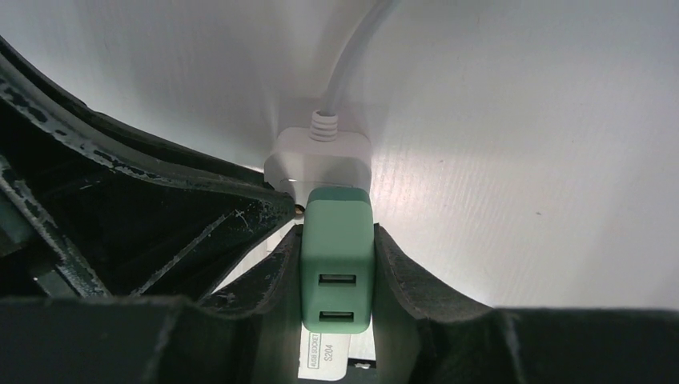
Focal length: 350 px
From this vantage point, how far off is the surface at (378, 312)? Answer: Approximately 3.7 in
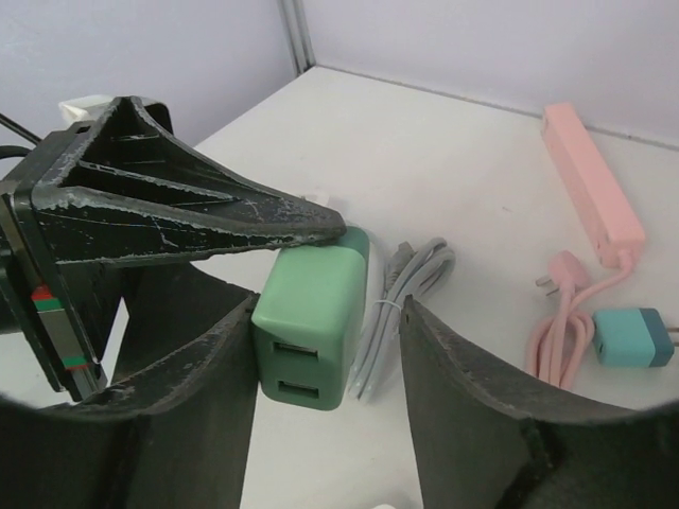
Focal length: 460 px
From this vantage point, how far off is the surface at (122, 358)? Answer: Approximately 6.1 in
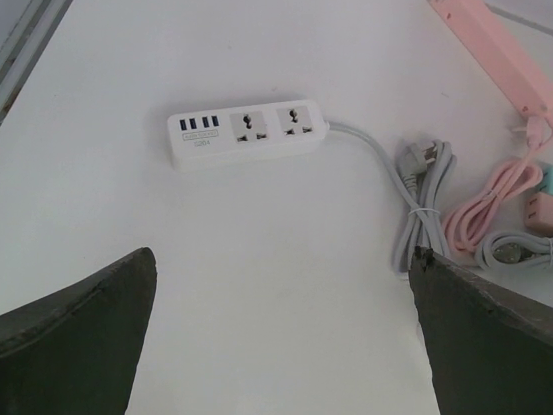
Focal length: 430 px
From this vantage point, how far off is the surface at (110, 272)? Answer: Approximately 4.6 in
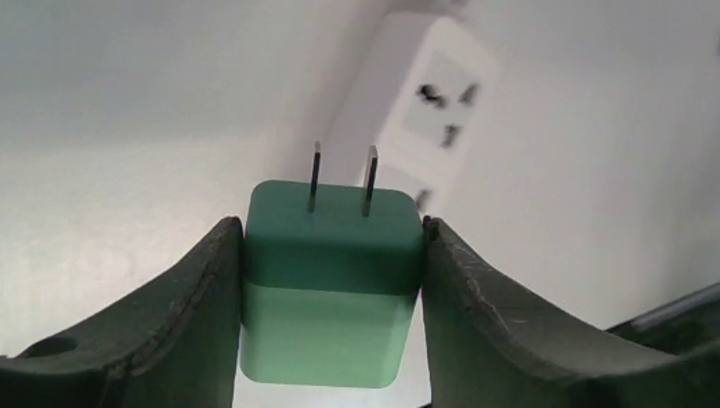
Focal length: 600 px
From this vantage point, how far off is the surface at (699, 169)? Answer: Approximately 18.2 in
